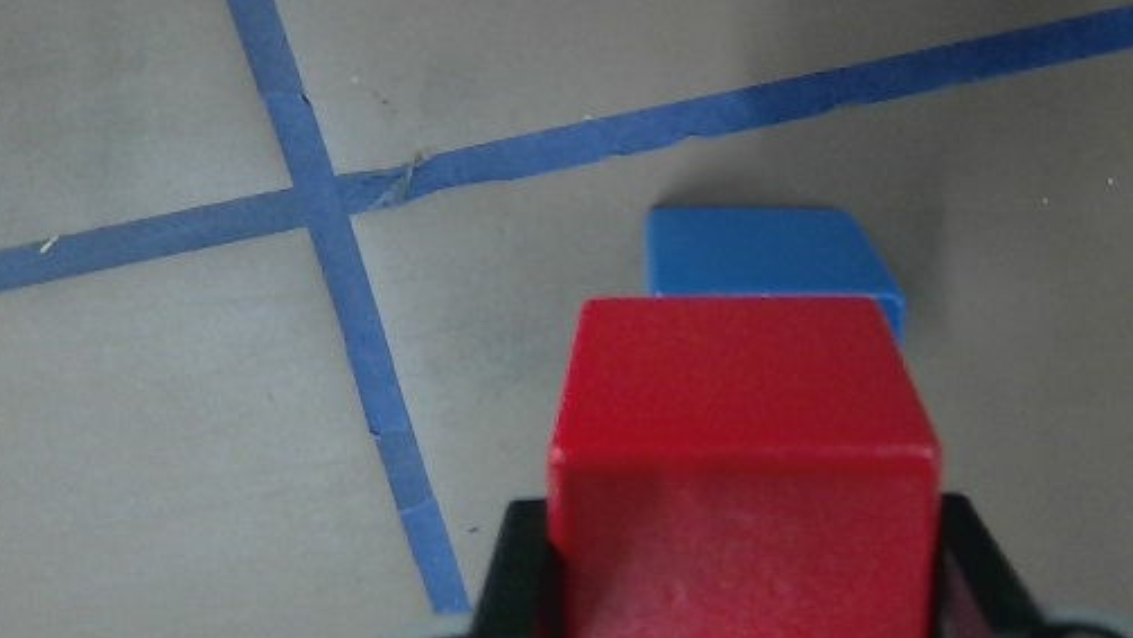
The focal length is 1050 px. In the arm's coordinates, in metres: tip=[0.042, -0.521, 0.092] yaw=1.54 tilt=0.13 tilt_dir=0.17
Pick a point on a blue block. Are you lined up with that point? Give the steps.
Blue block: at (706, 249)
Where the gripper would land: (734, 553)
Offset right in the picture ≈ 0.000 m
Offset up in the picture ≈ 0.027 m
Picture right, in the arm's axes = (cos(yaw), sin(yaw)) = (cos(1.54), sin(1.54)) = (0.031, 1.000)
Picture up, in the arm's axes = (-sin(yaw), cos(yaw)) = (-1.000, 0.031)
Move = offset right · picture right + offset up · picture up = 0.000 · (0.031, 1.000) + 0.027 · (-1.000, 0.031) = (-0.027, 0.001) m
New position = tip + move = (0.042, -0.521) + (-0.027, 0.001) = (0.015, -0.520) m
Distance to move = √((-0.027)² + 0.001²) = 0.027 m
Lined up (within 0.02 m)? 0.027 ≥ 0.02, so no
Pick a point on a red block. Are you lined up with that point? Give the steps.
Red block: at (746, 452)
Where the gripper would land: (734, 553)
Offset right in the picture ≈ -0.001 m
Offset up in the picture ≈ 0.030 m
Picture right, in the arm's axes = (cos(yaw), sin(yaw)) = (cos(1.54), sin(1.54)) = (0.031, 1.000)
Picture up, in the arm's axes = (-sin(yaw), cos(yaw)) = (-1.000, 0.031)
Move = offset right · picture right + offset up · picture up = -0.001 · (0.031, 1.000) + 0.030 · (-1.000, 0.031) = (-0.030, 0.000) m
New position = tip + move = (0.042, -0.521) + (-0.030, 0.000) = (0.012, -0.521) m
Distance to move = √((-0.030)² + 0.000²) = 0.030 m
Lined up (within 0.02 m)? 0.030 ≥ 0.02, so no
